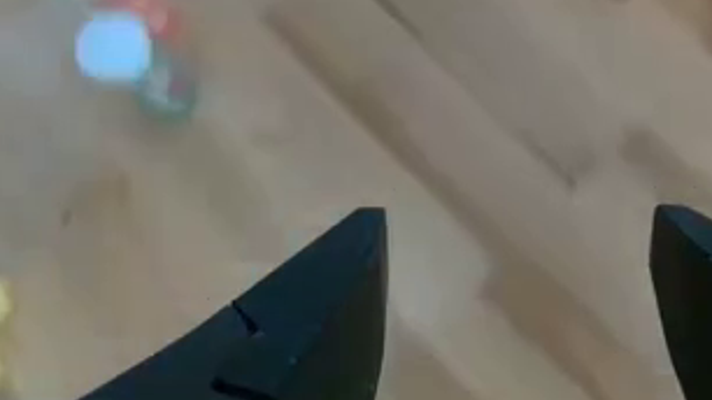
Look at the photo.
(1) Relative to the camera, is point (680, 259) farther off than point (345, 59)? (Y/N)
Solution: N
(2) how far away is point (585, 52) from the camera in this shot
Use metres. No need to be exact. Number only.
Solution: 0.32
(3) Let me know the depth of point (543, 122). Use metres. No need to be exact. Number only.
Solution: 0.32
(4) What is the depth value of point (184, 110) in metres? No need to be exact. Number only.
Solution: 0.34
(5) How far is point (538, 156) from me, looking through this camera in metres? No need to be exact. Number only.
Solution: 0.32
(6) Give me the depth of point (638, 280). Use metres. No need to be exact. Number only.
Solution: 0.30
